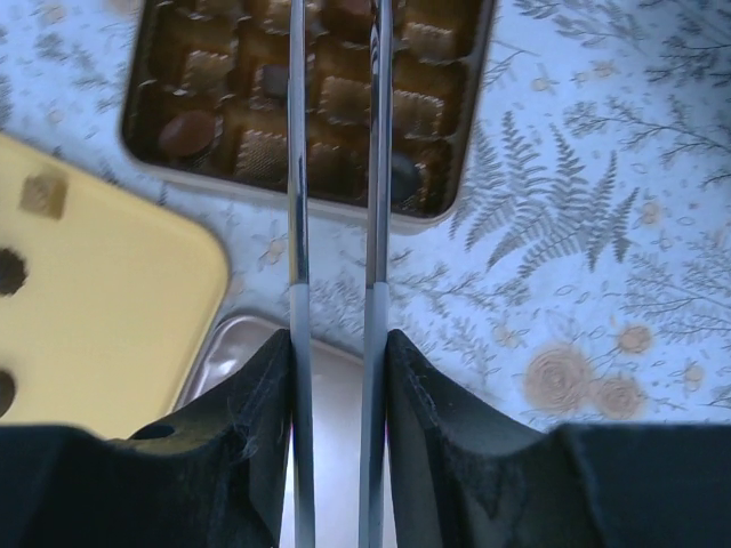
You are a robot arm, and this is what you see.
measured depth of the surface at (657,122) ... 32.3 cm.
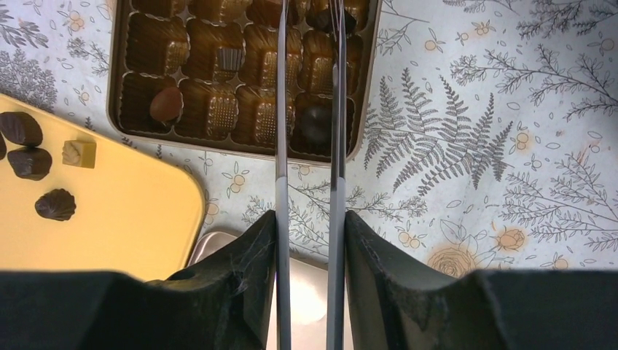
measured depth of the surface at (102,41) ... 28.0 cm.
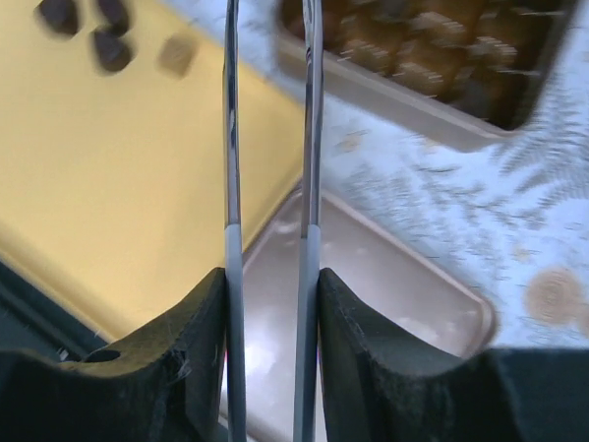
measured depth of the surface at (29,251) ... 31.1 cm.
